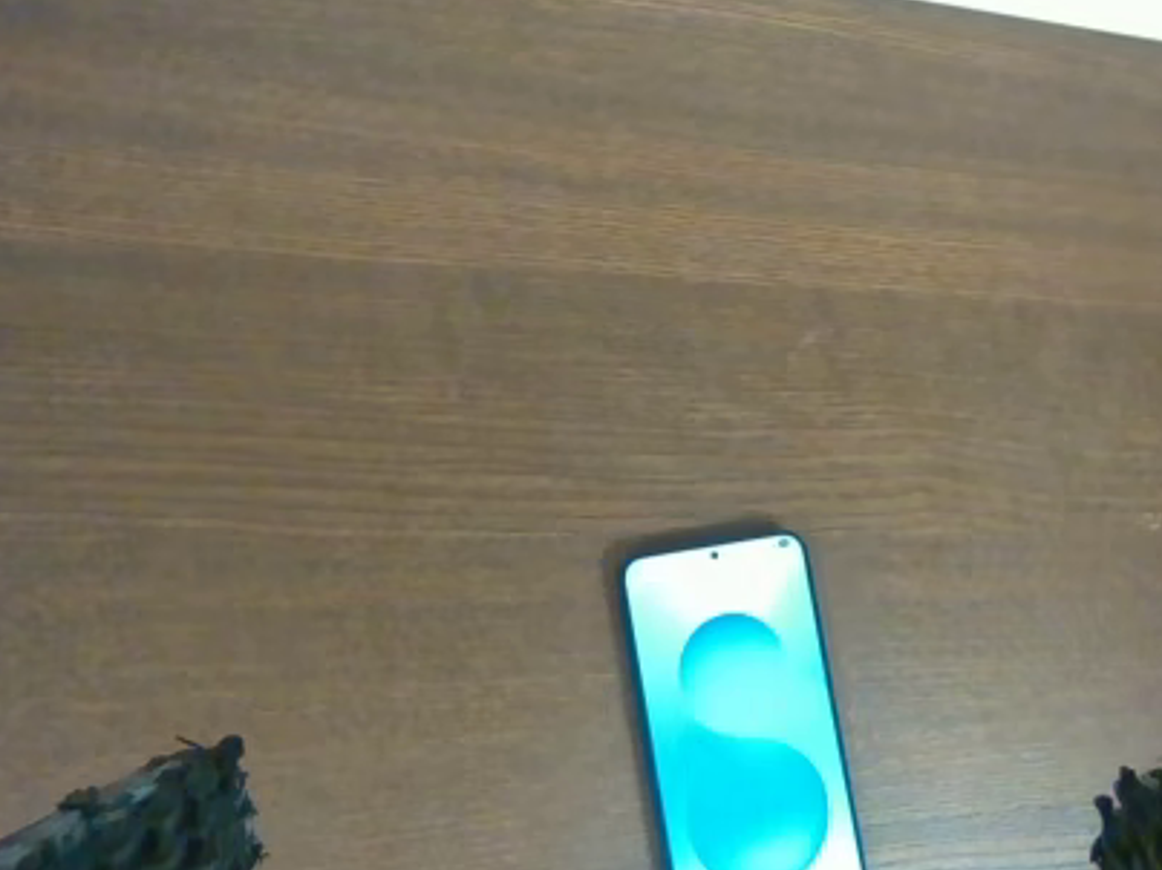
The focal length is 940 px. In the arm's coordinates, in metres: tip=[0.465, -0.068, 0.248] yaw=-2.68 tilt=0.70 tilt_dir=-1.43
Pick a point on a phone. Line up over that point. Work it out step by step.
Phone: at (725, 620)
Spot straight below the gripper: (508, 710)
Error right in the image ~ 0.080 m
Error up in the image ~ 0.034 m
Image right, in the arm's axes = (cos(yaw), sin(yaw)) = (cos(-2.68), sin(-2.68)) = (-0.895, -0.445)
Image up, in the arm's axes = (-sin(yaw), cos(yaw)) = (0.445, -0.895)
Move = error right * image right + error up * image up = 0.080 * (-0.895, -0.445) + 0.034 * (0.445, -0.895) = (-0.056, -0.066) m
Target = tip + move = (0.465, -0.068) + (-0.056, -0.066) = (0.409, -0.134) m
Length of the move = sqrt((-0.056)**2 + (-0.066)**2) = 0.087 m
Lined up before moving (within 0.02 m)? 0.087 >= 0.02, so no
